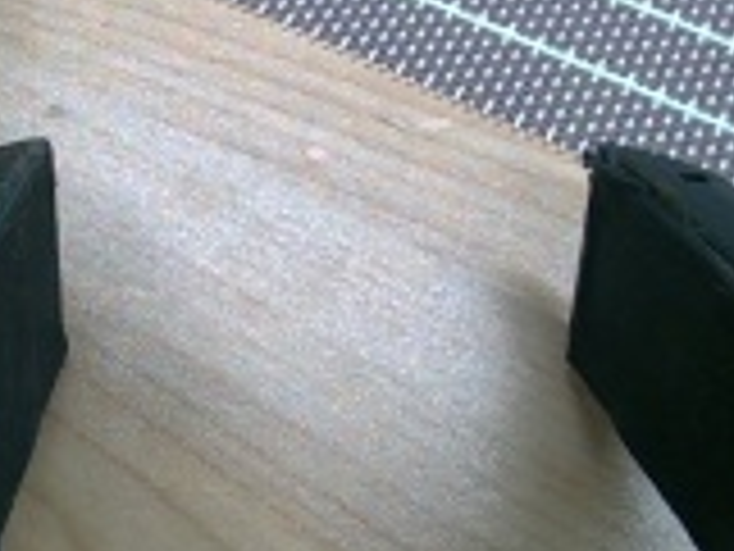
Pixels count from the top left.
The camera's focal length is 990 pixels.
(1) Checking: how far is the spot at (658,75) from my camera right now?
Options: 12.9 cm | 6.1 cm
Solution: 12.9 cm
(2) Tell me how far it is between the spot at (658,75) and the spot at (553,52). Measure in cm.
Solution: 1.3 cm
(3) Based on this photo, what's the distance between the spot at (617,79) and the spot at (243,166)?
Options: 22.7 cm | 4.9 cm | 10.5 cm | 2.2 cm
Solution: 4.9 cm
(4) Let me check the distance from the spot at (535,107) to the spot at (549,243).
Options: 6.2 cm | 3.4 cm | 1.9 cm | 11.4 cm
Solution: 1.9 cm
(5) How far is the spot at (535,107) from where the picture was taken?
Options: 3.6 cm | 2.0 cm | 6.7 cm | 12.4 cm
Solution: 12.4 cm
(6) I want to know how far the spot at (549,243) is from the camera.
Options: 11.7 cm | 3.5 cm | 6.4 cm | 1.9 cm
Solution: 11.7 cm
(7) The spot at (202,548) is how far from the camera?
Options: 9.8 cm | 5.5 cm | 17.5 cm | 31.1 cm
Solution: 9.8 cm
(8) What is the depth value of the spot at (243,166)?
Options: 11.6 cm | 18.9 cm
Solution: 11.6 cm
